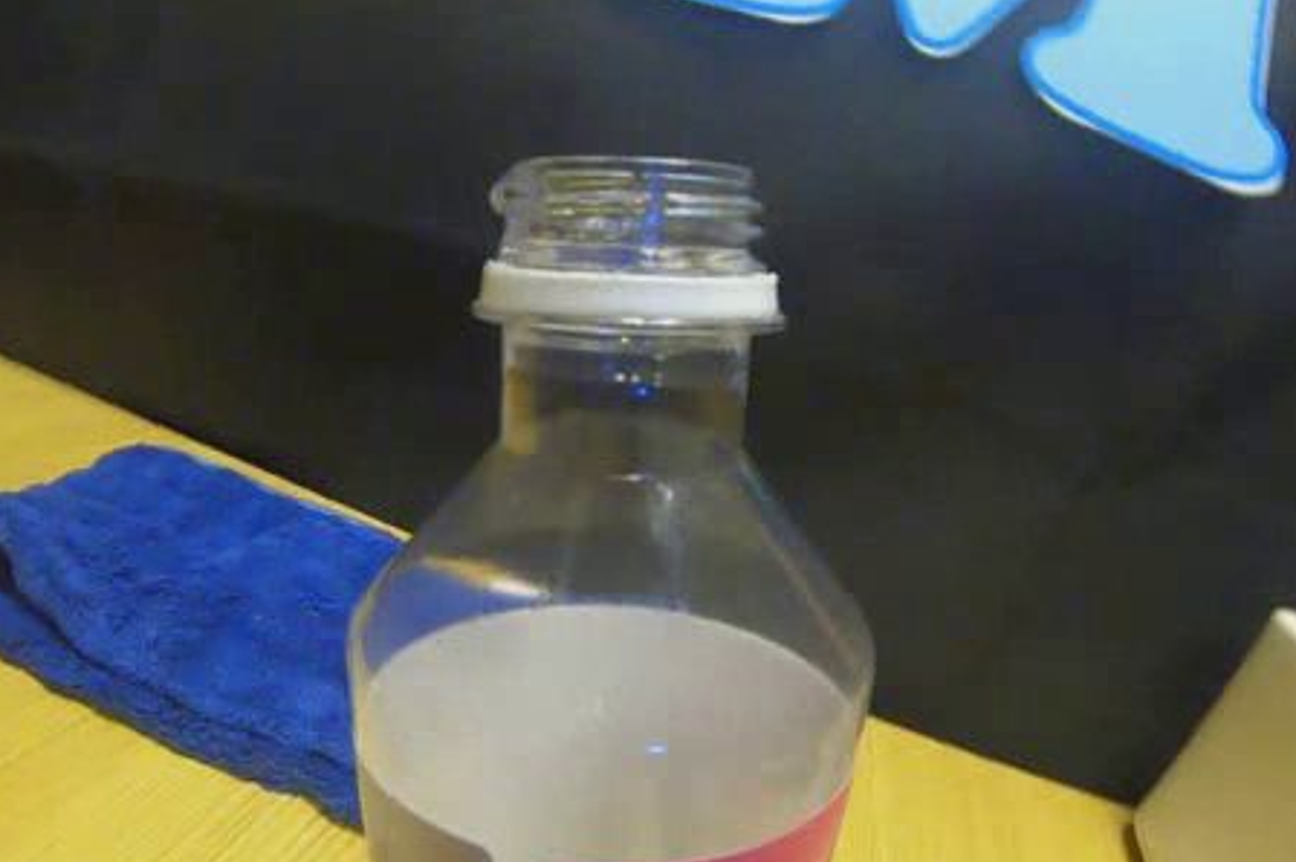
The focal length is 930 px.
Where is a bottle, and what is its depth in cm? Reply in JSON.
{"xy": [608, 643], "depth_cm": 7.8}
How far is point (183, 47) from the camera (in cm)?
47.3
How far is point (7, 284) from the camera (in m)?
0.561
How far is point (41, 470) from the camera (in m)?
0.470
